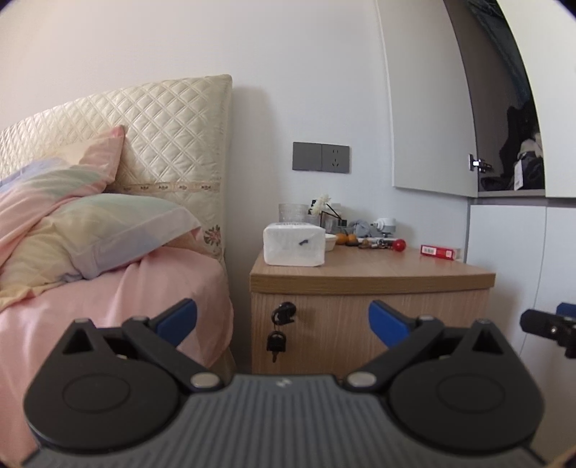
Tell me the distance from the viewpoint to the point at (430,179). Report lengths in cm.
72.4 cm
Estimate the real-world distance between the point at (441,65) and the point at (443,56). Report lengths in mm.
41 mm
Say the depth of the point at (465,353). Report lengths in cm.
6.1 cm
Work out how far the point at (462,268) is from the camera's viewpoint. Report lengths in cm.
37.1 cm
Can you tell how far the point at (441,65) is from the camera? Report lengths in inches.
24.2 in
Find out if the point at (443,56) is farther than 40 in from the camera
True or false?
False
